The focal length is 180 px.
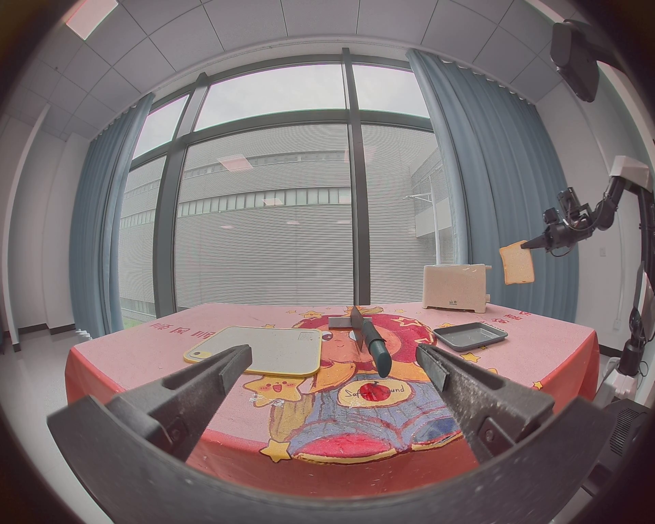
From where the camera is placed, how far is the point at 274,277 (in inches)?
43.68

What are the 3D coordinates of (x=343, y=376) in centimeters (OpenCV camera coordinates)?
(2.4, 17.0, 23.3)

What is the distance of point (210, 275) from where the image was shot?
112.2 cm

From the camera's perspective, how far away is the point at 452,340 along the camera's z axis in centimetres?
30.3

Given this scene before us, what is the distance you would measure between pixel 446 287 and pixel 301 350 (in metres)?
0.51

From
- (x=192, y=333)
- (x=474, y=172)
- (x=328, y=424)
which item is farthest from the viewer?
(x=474, y=172)

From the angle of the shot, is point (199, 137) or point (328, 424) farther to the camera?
point (199, 137)

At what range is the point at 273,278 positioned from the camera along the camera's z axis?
3.640 feet

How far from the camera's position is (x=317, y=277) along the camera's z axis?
110.5 cm

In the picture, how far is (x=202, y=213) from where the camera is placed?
3.714 feet

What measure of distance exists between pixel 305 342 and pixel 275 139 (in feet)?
4.51

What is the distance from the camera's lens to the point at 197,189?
1138mm

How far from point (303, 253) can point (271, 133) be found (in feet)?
3.17

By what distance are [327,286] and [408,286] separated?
514mm

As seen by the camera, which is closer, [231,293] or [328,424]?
[328,424]

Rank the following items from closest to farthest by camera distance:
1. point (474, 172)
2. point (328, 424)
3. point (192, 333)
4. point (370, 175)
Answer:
point (328, 424), point (192, 333), point (474, 172), point (370, 175)

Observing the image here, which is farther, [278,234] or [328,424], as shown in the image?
[278,234]

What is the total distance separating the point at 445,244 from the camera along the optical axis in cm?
103.3

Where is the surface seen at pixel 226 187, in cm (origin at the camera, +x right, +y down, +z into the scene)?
(-73.5, -54.0, 112.9)

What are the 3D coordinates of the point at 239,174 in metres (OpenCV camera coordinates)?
(-0.632, -0.635, 1.128)

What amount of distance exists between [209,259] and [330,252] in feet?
2.82

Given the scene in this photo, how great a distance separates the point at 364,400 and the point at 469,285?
1.724 ft

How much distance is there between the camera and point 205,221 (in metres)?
1.13
